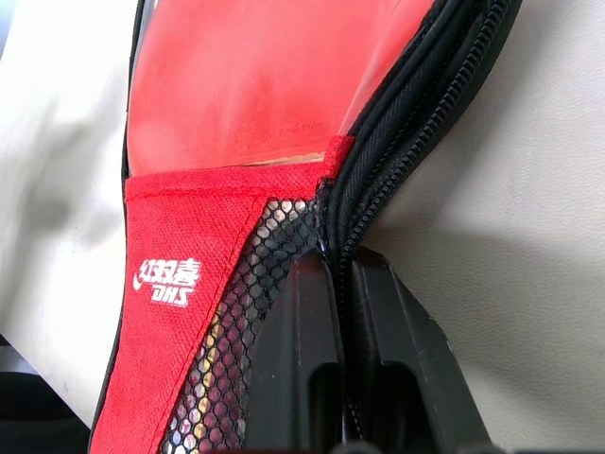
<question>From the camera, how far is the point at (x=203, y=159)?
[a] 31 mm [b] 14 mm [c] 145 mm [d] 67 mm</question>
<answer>c</answer>
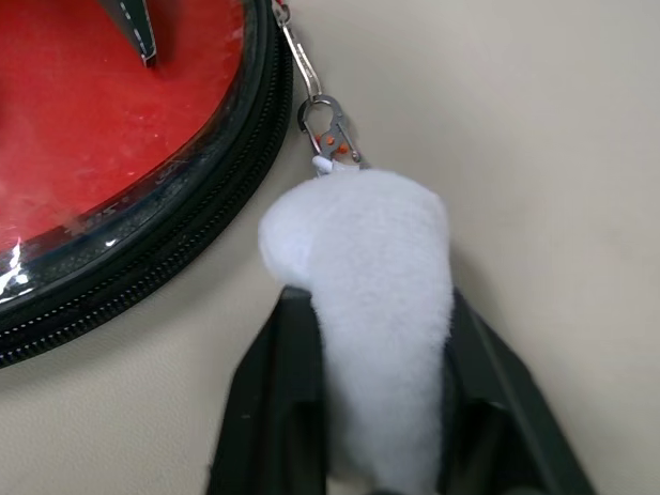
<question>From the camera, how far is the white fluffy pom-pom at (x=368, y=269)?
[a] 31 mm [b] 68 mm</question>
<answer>b</answer>
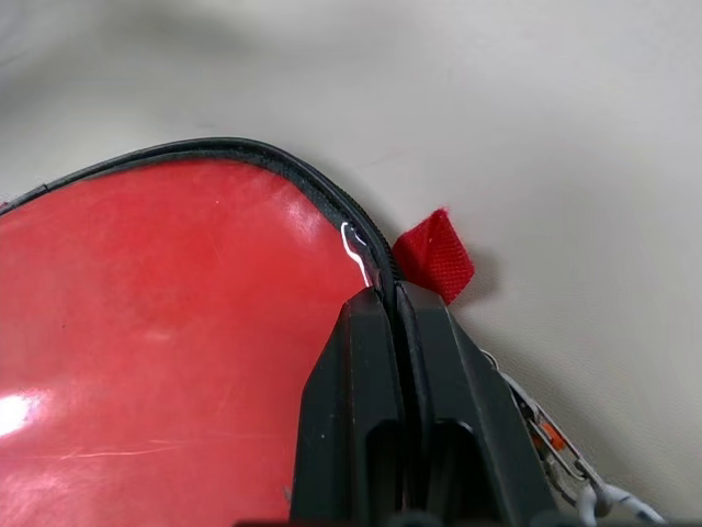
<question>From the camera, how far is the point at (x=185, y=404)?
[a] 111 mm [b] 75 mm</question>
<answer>a</answer>
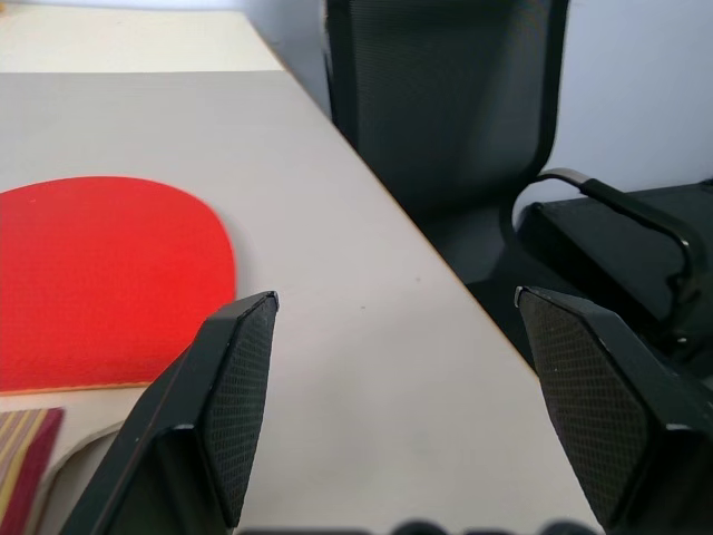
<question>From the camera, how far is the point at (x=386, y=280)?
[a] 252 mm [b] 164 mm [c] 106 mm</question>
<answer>a</answer>
